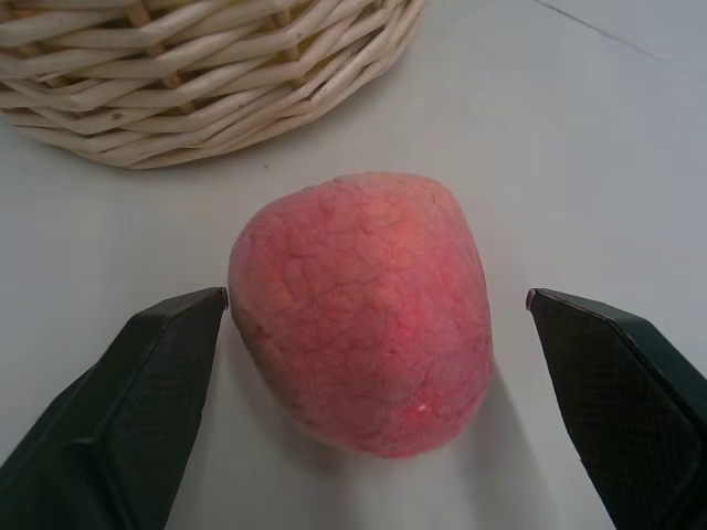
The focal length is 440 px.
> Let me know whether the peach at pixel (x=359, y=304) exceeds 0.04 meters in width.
yep
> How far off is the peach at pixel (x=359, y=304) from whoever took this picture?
approx. 3.0 inches
